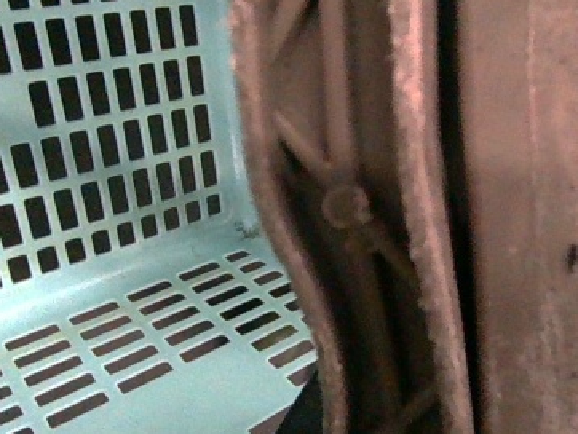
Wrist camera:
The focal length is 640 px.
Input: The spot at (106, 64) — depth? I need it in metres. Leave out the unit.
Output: 0.319
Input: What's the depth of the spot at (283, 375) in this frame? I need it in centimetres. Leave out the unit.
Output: 28.4
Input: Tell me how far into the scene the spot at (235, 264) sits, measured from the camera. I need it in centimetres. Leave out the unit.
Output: 36.2
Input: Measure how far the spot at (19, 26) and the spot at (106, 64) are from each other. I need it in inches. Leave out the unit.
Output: 1.6
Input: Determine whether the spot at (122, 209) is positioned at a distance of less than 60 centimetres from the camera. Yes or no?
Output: Yes.
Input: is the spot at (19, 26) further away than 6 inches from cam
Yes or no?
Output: Yes.
